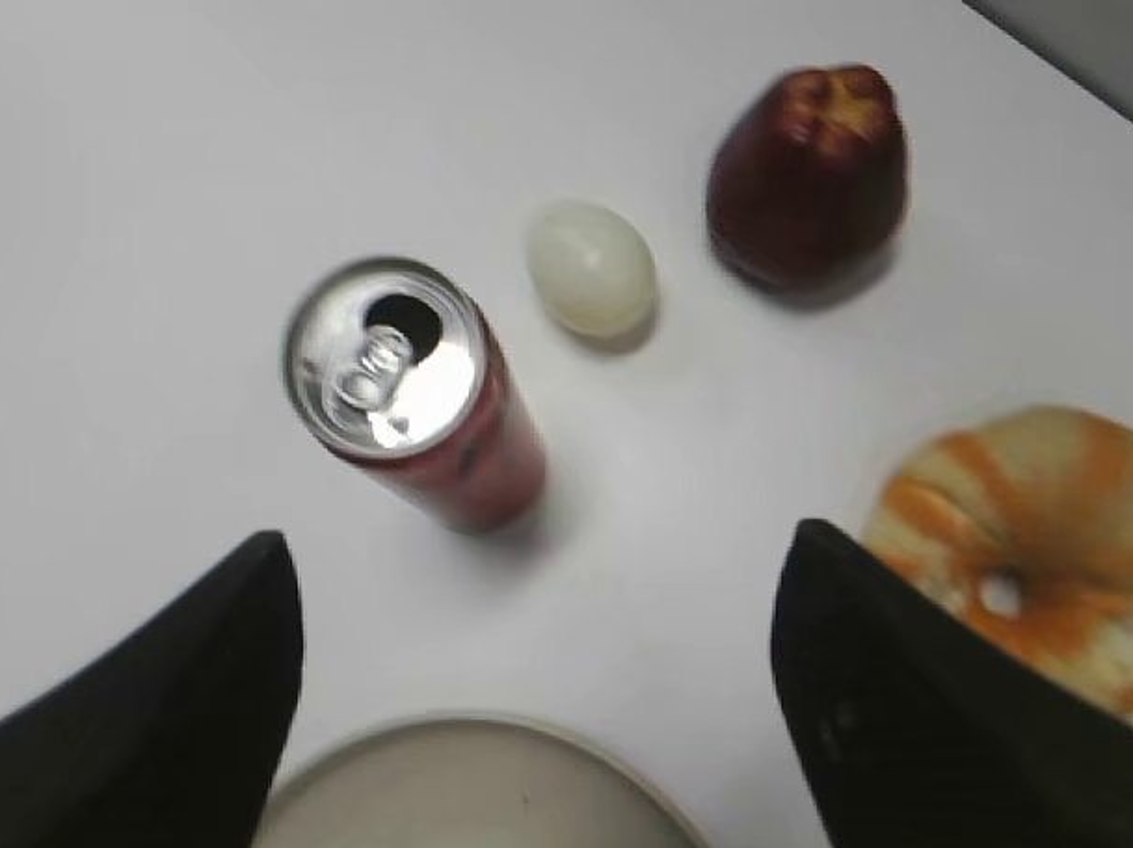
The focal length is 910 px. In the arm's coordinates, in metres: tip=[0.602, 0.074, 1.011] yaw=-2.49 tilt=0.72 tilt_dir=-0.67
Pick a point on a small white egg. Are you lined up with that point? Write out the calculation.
Small white egg: at (592, 268)
Spot straight below the gripper: (655, 638)
Offset right in the picture ~ -0.014 m
Offset up in the picture ~ 0.124 m
Picture right, in the arm's axes = (cos(yaw), sin(yaw)) = (cos(-2.49), sin(-2.49)) = (-0.795, -0.606)
Picture up, in the arm's axes = (-sin(yaw), cos(yaw)) = (0.606, -0.795)
Move = offset right * picture right + offset up * picture up = -0.014 * (-0.795, -0.606) + 0.124 * (0.606, -0.795) = (0.086, -0.090) m
New position = tip + move = (0.602, 0.074) + (0.086, -0.090) = (0.688, -0.016) m
Length of the move = sqrt(0.086**2 + (-0.090)**2) = 0.124 m
Lined up (within 0.02 m)? 0.124 >= 0.02, so no
